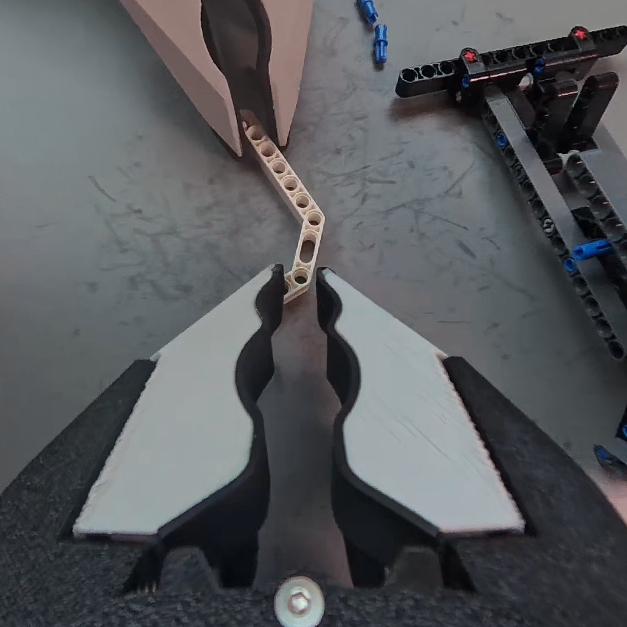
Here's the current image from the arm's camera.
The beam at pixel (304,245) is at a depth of 16.6 cm.
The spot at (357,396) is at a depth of 8.6 cm.
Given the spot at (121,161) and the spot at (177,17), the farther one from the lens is the spot at (121,161).
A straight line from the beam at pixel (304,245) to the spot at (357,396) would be 9.1 cm long.
